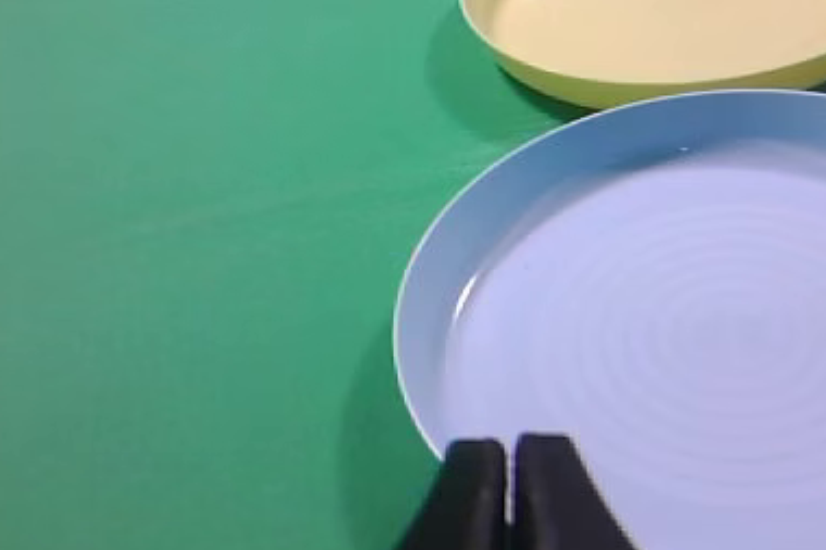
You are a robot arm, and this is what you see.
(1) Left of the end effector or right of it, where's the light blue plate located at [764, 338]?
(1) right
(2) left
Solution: (1) right
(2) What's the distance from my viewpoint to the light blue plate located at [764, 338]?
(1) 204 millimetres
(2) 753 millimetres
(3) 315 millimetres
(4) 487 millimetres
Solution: (3) 315 millimetres
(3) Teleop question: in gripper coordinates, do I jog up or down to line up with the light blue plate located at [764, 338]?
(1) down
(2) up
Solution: (1) down
